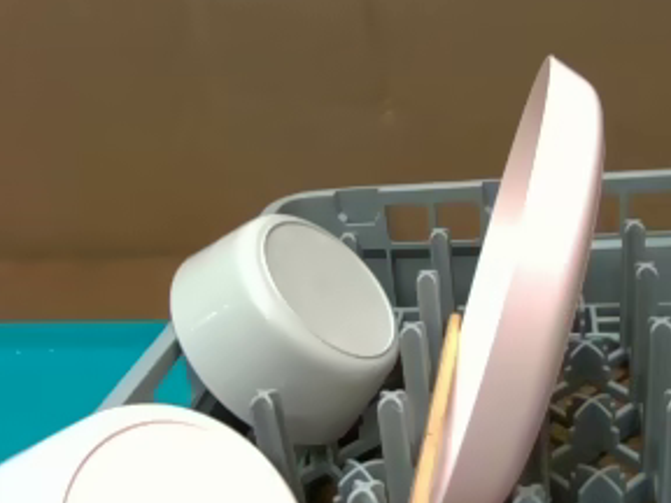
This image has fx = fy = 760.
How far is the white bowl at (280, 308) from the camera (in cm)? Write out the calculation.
Physical span ≈ 10.4 cm
Opposite edges: (206, 247), (364, 405)
Span in pixels = √((364 - 206)² + (405 - 247)²) = 223 px
Distance = focal length × physical span / span in pixels = 760 × 10.4 / 223 = 35.4 cm
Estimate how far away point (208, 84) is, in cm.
62.9
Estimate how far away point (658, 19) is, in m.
0.524
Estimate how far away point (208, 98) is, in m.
0.636
